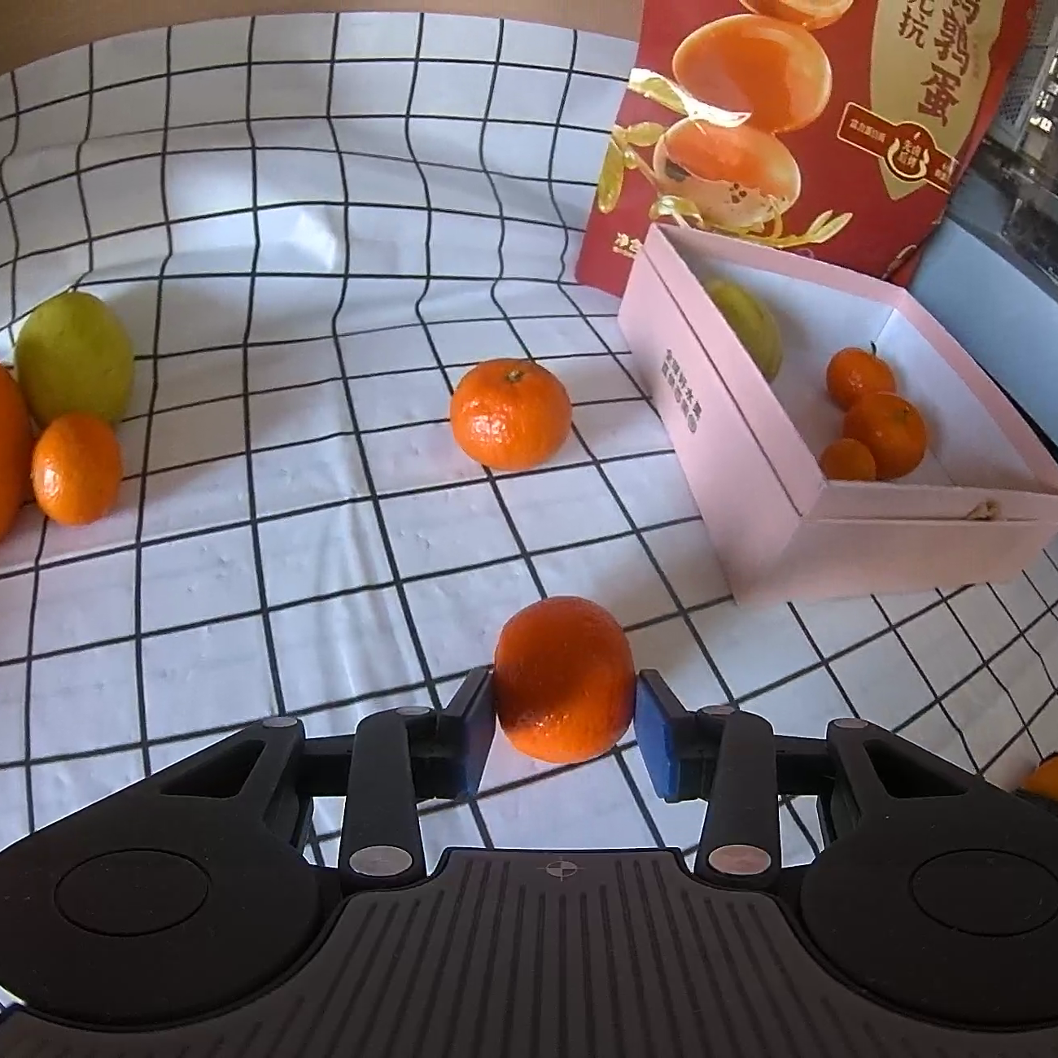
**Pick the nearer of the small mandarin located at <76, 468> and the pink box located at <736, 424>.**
The small mandarin.

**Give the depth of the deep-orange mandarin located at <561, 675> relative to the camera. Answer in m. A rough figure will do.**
Approximately 0.13 m.

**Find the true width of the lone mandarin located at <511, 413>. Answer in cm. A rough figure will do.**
Approximately 5 cm.

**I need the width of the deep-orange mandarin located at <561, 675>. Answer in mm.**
Approximately 32 mm.

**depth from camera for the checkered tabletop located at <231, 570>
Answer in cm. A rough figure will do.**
Approximately 19 cm.

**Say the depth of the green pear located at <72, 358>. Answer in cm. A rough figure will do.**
Approximately 18 cm.

